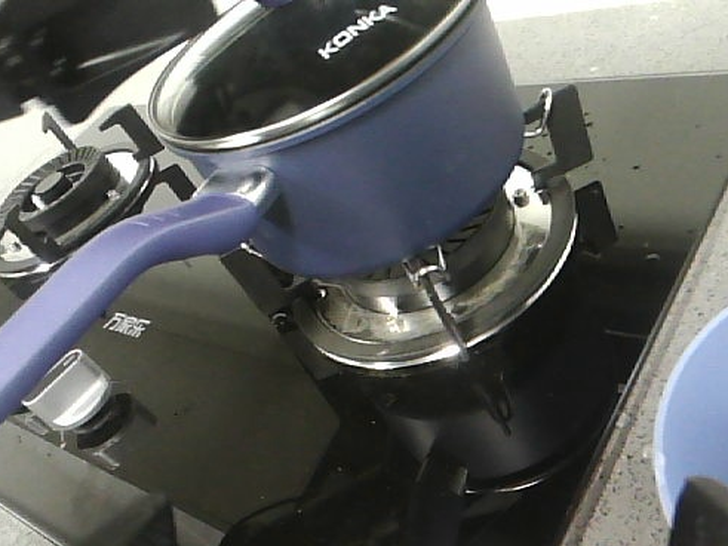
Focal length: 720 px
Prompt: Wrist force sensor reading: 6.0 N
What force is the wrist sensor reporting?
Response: 6.0 N

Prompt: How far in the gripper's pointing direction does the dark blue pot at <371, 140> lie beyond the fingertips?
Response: About 20.0 centimeters.

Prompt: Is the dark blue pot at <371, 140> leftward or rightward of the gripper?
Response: Left, no doubt.

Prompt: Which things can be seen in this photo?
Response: There is a lidded saucepan, a gas stove with two burners, a control knob, a speckled grey countertop and part of a light blue round object.

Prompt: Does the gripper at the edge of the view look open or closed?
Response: It looks open.

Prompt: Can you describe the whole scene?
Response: This is a tilted close view of a kitchen gas stove with a shiny black top. A lidded pan with a long handle sits over one burner, while another burner to the left is empty. A speckled grey counter runs along the side, with part of a light blue round object at the right edge.

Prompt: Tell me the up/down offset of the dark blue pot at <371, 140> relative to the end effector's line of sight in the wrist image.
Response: Roughly 4.4 centimeters up.

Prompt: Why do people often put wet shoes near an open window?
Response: Moving air helps the water evaporate, so the shoes dry faster.

